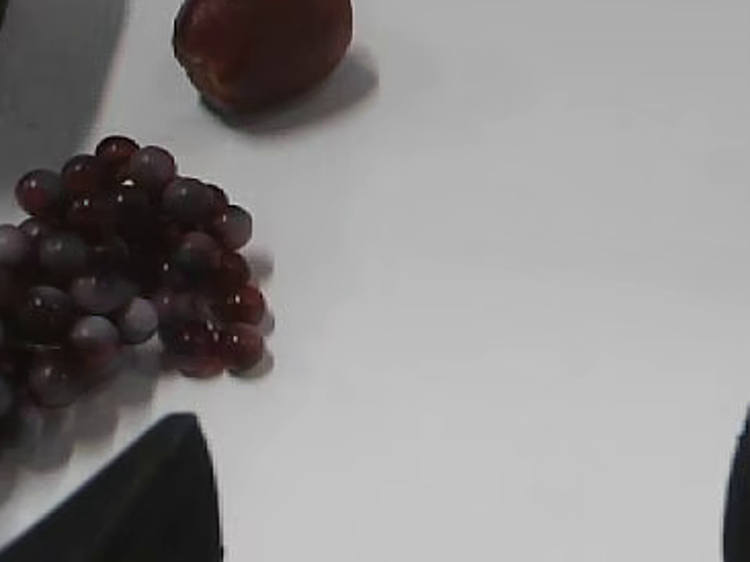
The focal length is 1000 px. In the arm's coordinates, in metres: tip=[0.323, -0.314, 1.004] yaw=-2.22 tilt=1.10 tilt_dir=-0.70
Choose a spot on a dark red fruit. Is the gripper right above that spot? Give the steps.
Dark red fruit: at (263, 13)
Spot straight below the gripper: below the picture
Offset right in the picture ≈ -0.074 m
Offset up in the picture ≈ 0.323 m
Picture right, in the arm's axes = (cos(yaw), sin(yaw)) = (cos(-2.22), sin(-2.22)) = (-0.605, -0.797)
Picture up, in the arm's axes = (-sin(yaw), cos(yaw)) = (0.797, -0.605)
Move = offset right × picture right + offset up × picture up = -0.074 × (-0.605, -0.797) + 0.323 × (0.797, -0.605) = (0.302, -0.136) m
Goal = tip + move = (0.323, -0.314) + (0.302, -0.136) = (0.625, -0.450) m
Distance to move = √(0.302² + (-0.136)²) = 0.331 m
Lined up (within 0.02 m)? 0.331 ≥ 0.02, so no
